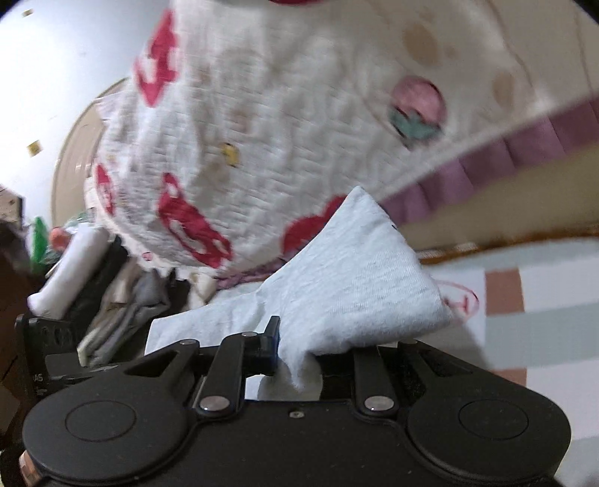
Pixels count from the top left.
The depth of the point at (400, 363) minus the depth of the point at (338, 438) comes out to 34 mm.
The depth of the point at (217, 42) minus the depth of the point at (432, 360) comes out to 217 mm.
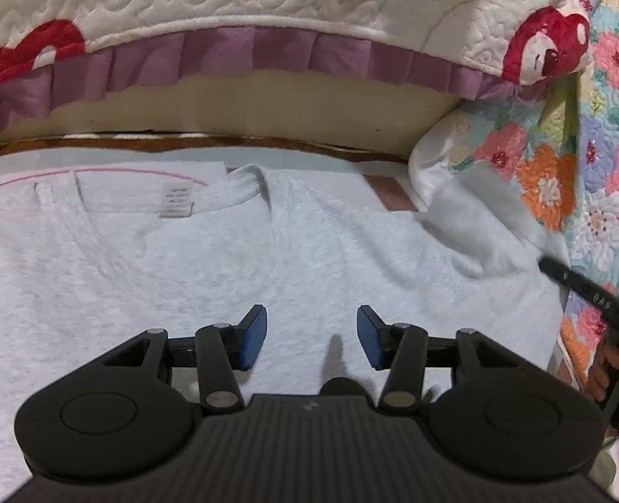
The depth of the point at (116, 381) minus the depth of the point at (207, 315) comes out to -120 mm.
